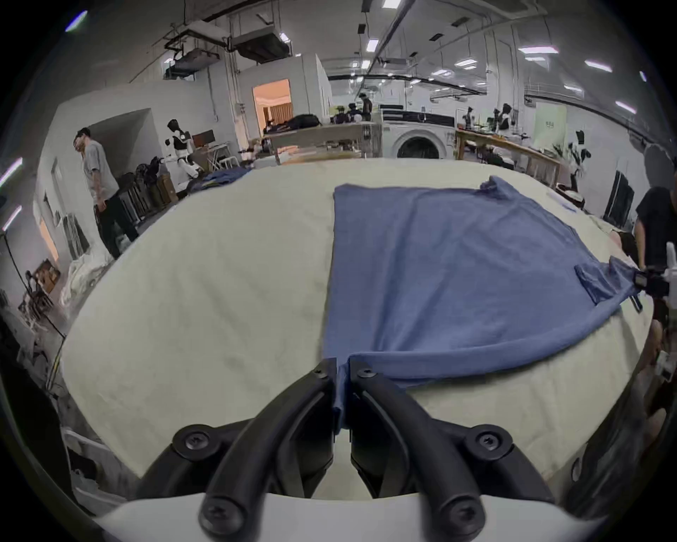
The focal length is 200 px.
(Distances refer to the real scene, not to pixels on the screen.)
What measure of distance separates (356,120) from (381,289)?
2.89m

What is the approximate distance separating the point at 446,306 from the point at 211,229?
480 millimetres

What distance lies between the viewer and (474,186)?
520 millimetres

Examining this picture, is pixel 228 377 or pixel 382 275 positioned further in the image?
pixel 382 275

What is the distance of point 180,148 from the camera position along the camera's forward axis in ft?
7.29

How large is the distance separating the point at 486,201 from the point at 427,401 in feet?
1.63

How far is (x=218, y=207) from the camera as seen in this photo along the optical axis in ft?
1.67

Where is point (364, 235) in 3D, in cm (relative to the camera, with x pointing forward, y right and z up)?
(31.4, 4.0, 5.8)

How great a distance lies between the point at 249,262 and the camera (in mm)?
291

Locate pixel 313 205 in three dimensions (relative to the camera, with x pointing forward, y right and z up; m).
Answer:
(0.428, -0.055, 0.146)

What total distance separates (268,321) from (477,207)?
472 millimetres

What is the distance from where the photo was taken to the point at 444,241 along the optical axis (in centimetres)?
28.8

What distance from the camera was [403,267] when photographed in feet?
0.83

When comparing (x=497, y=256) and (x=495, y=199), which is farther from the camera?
(x=495, y=199)

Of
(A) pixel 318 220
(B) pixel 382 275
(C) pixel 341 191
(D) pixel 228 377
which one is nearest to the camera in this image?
(D) pixel 228 377

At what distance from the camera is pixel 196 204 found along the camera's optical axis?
58.4 cm

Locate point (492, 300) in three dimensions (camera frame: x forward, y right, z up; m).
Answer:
(0.172, 0.163, -0.031)

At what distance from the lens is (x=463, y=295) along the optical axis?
210 mm

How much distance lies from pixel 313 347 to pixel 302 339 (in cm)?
1.4

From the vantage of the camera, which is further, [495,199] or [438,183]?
[438,183]

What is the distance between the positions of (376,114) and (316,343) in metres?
1.64

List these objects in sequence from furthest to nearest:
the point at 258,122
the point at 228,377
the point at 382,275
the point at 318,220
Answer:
the point at 258,122
the point at 318,220
the point at 382,275
the point at 228,377

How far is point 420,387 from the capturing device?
130 mm
